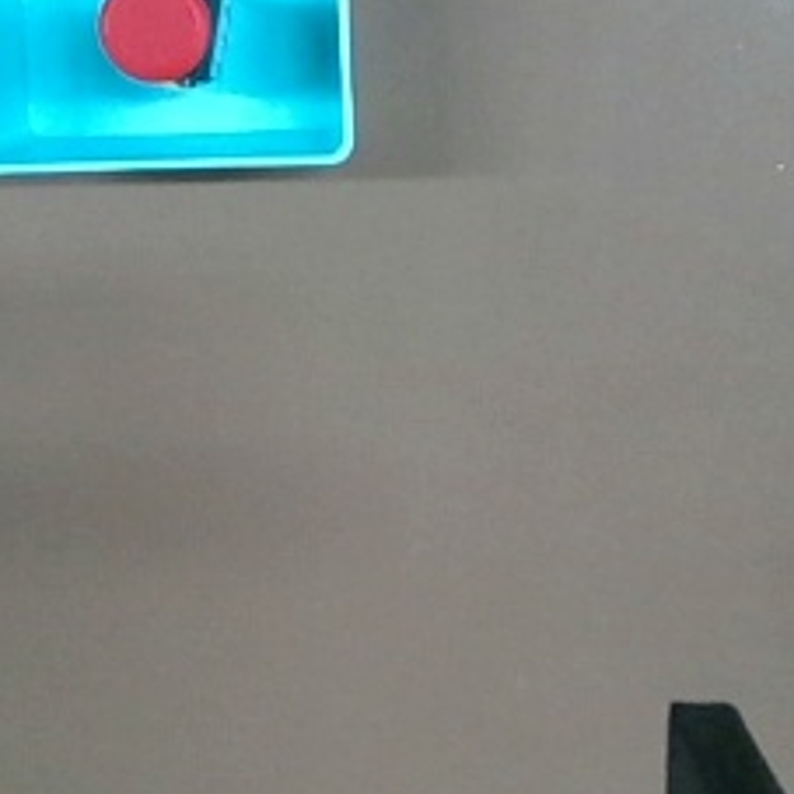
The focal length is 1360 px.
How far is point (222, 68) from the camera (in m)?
0.543
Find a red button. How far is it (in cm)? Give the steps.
Position in the image: (155, 26)
Edges: (98, 16), (215, 39)
Apparent span = √((215 - 98)² + (39 - 16)²) = 119 px
Physical span ≈ 4.1 cm
Depth = focal length · physical span / apparent span = 1360 · 4.1 / 119 = 46.9 cm
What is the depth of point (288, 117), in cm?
55.0
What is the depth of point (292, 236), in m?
0.556
